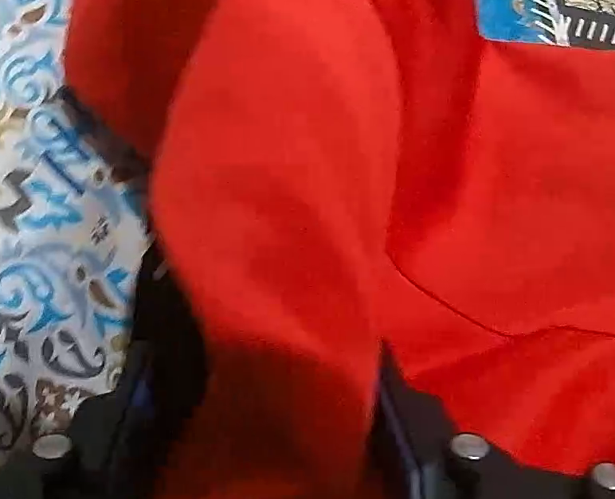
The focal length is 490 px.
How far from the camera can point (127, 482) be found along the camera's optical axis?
75 millimetres

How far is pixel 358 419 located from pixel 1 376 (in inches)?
3.68

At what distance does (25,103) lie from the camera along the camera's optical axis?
12.6 cm

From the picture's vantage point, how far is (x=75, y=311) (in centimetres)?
12.9

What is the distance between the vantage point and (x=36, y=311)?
0.392 ft

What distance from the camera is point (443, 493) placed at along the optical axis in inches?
2.73

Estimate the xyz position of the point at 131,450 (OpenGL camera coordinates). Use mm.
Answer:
(-32, -37, -80)

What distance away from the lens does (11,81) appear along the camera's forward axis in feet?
0.41

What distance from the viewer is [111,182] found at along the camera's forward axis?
0.14 meters

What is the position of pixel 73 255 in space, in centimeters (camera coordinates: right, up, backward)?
(-6.8, -0.2, -13.1)

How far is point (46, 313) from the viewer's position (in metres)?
0.12

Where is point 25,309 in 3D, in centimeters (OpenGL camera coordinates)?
(-7.7, -1.7, -11.8)

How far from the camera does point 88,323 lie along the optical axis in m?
0.13

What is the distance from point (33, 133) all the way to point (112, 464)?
0.335ft
